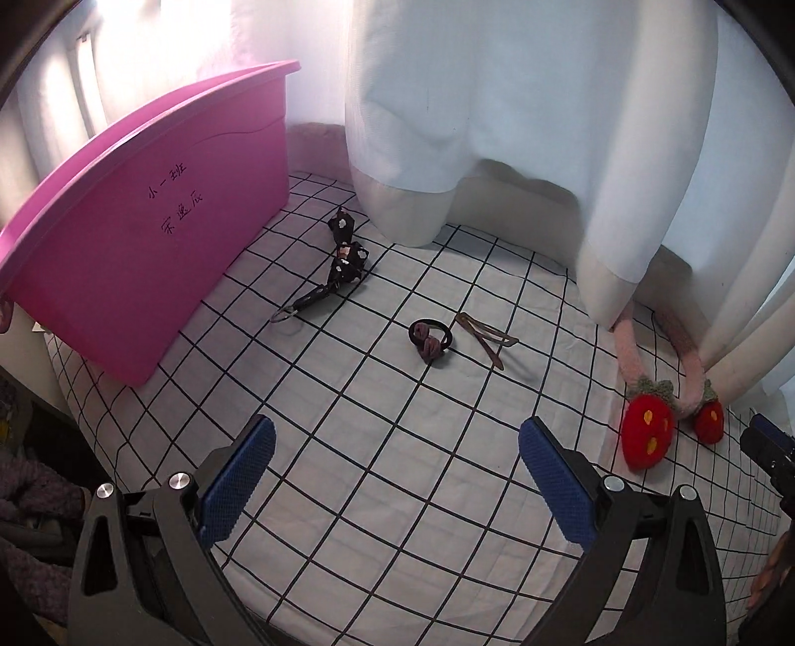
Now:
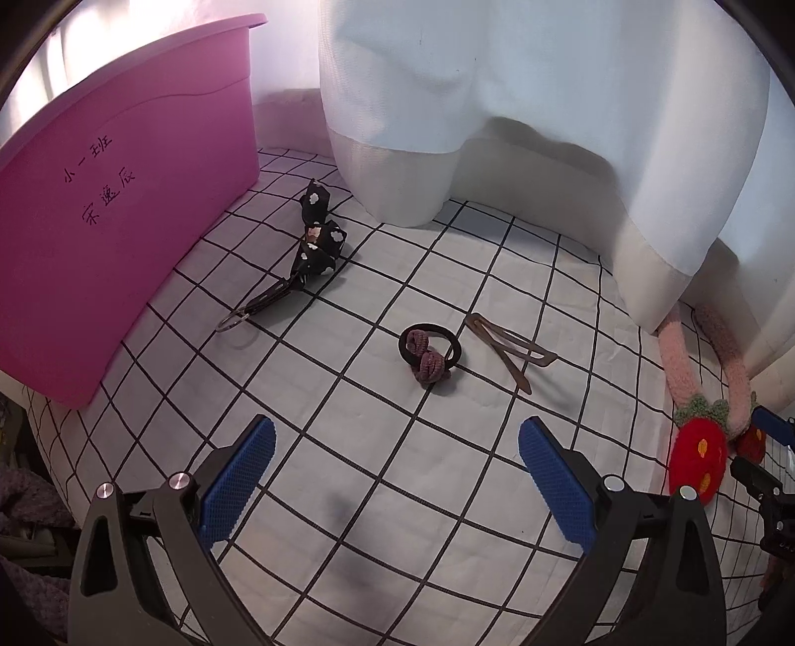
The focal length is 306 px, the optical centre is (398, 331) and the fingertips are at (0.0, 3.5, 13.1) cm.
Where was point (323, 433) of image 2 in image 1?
[355, 393]
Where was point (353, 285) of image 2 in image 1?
[373, 291]
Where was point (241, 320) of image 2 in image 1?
[290, 315]
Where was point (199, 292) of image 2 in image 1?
[249, 293]
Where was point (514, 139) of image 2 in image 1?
[498, 176]
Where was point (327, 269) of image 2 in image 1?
[355, 278]
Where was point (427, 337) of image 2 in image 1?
[428, 328]
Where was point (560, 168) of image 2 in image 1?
[535, 198]
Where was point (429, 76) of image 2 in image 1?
[433, 135]
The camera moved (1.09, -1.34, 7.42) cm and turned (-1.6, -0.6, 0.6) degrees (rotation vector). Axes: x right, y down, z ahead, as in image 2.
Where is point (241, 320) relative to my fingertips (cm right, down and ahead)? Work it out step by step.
Match in image 1: (290, 315)
Lens distortion: too large to triangulate
Depth ≈ 17.6 cm
Right of the camera ≈ -9.9 cm
Down from the camera ≈ -0.7 cm
From the fingertips = (right, down, depth) - fingertips = (-9.9, -0.7, 17.6) - (0.0, 3.5, 13.1) = (-9.9, -4.2, 4.5) cm
Would closing now pinch that exact spot? no
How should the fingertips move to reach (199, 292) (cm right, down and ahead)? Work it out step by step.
Match in image 1: (249, 293)
Lens distortion: too large to triangulate
Depth ≈ 19.8 cm
Right of the camera ≈ -15.3 cm
Down from the camera ≈ -3.0 cm
From the fingertips = (right, down, depth) - fingertips = (-15.3, -3.0, 19.8) - (0.0, 3.5, 13.1) = (-15.3, -6.5, 6.7) cm
Would closing now pinch that exact spot? no
